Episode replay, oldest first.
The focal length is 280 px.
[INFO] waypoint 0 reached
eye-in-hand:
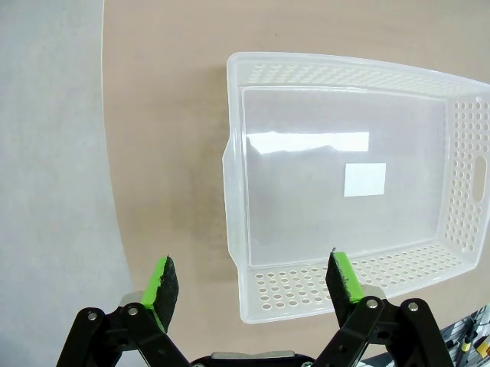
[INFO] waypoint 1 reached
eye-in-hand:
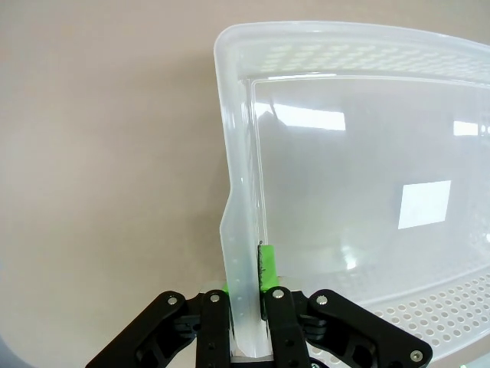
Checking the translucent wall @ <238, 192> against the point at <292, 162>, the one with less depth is the translucent wall @ <238, 192>.
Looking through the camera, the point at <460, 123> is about 6.6 inches away.
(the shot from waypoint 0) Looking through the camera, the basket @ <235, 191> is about 7.6 inches away.
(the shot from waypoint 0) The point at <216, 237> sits 11.0 inches from the camera.
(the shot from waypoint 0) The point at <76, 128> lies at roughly 36.7 inches from the camera.
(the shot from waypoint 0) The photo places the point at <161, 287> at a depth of 4.6 inches.
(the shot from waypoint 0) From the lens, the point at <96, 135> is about 37.5 inches away.
